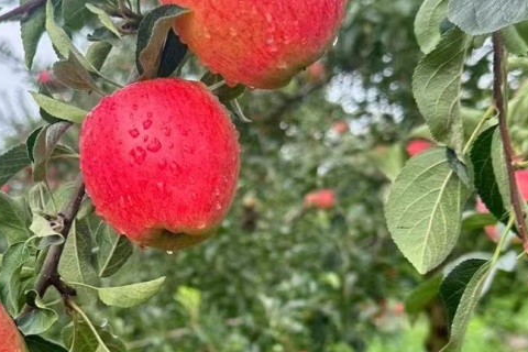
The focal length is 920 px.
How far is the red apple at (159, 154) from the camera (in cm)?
52.7
